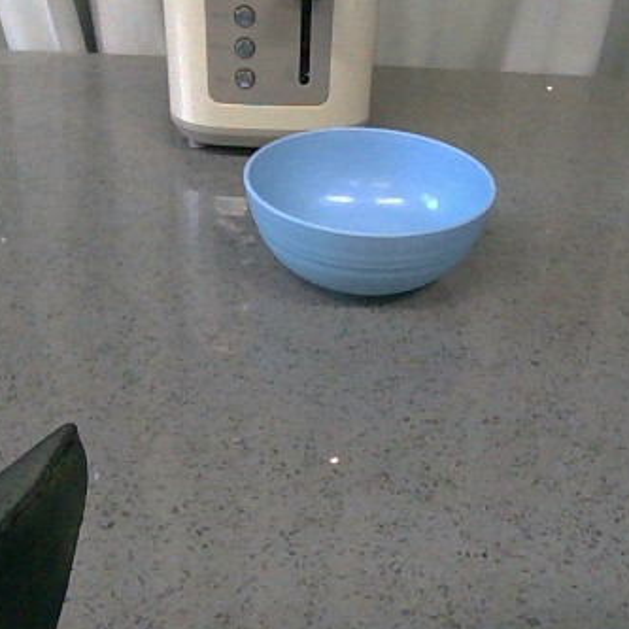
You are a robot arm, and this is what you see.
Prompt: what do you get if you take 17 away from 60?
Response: 60 minus 17 is 43.

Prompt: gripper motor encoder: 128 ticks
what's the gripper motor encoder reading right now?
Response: the gripper motor encoder reads 128 ticks.

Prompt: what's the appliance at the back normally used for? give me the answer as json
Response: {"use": "toasting bread"}

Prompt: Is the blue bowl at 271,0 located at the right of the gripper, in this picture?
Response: no

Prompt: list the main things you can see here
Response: blue bowl, cream toaster, speckled grey countertop

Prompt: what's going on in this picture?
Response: a blue bowl sits on a speckled grey counter in front of a cream toaster, with a dark gripper finger at the lower left.

